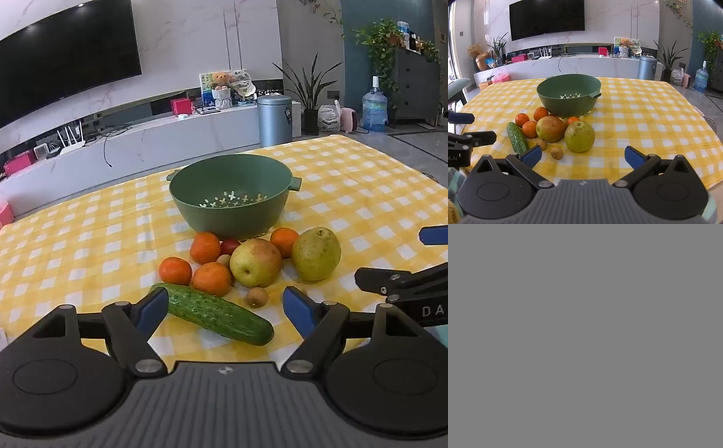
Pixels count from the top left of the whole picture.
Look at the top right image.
Going straight from the surface at column 603, row 82 to the cucumber at pixel column 517, row 137 covers 469 millimetres.
The surface at column 550, row 133 lies at roughly 269 millimetres from the camera.
Comparing the surface at column 513, row 160 with the surface at column 476, row 156, the nearer to the camera is the surface at column 513, row 160.
The front-to-back separation from the cucumber at pixel column 517, row 137 back to the surface at column 683, row 77 is 1345 millimetres.
The real-world distance between the surface at column 682, row 55 and the surface at column 680, row 73 is approximately 428 millimetres.
In camera coordinates, the surface at column 682, row 55 has a depth of 1608 millimetres.
